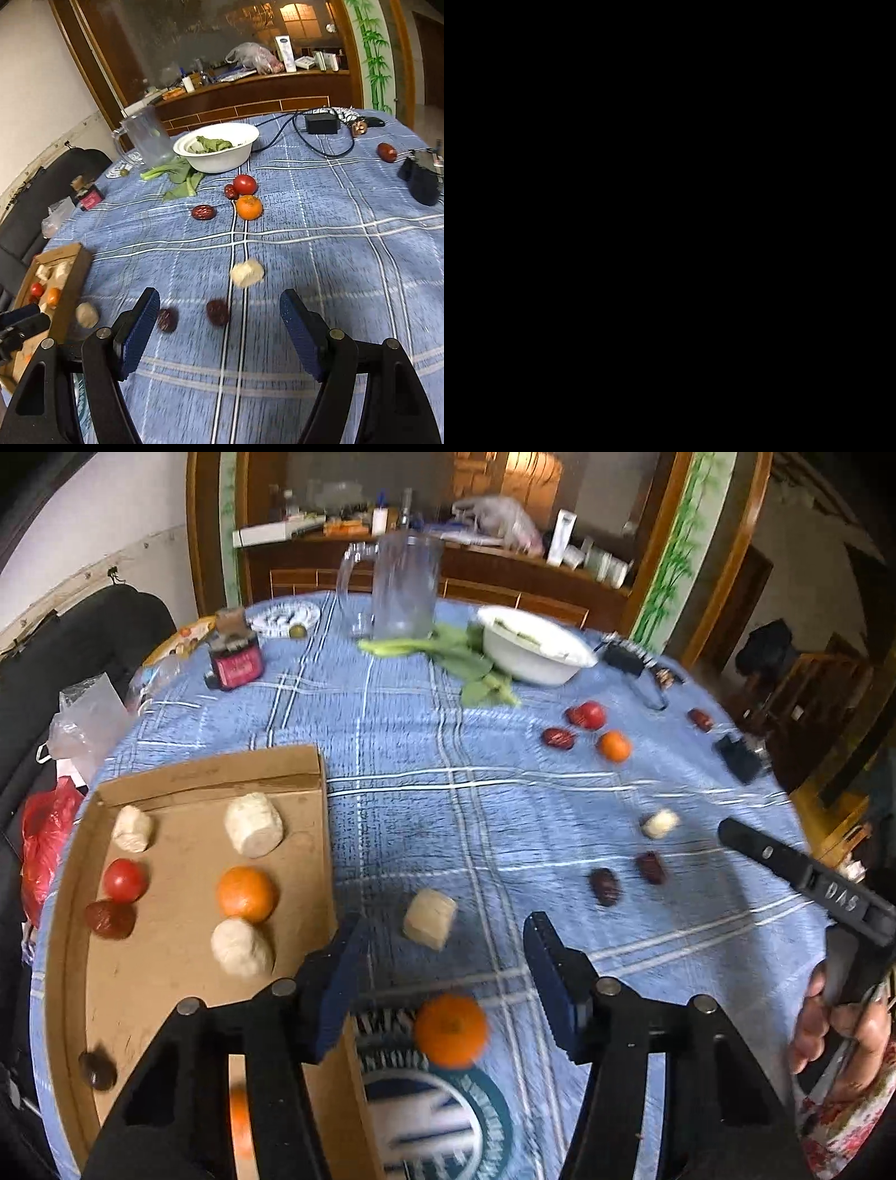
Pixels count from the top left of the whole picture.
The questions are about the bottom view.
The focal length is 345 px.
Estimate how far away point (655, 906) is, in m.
0.221
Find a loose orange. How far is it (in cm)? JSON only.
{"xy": [451, 1030], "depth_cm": 13.5}
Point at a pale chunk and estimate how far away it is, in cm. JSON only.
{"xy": [430, 918], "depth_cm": 17.0}
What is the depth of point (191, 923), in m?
0.161
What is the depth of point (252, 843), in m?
0.180
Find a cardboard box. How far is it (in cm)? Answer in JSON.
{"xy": [185, 951], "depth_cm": 15.0}
